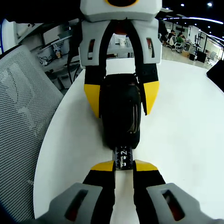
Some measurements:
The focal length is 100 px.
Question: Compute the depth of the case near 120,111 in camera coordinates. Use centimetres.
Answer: approximately 10.0 cm

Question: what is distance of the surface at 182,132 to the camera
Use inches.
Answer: approximately 5.4 in

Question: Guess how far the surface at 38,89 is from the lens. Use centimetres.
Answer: approximately 18.6 cm

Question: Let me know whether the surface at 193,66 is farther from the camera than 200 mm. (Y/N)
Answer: Y

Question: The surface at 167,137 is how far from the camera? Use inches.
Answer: approximately 5.5 in

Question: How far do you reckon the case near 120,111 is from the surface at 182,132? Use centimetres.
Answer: approximately 12.6 cm

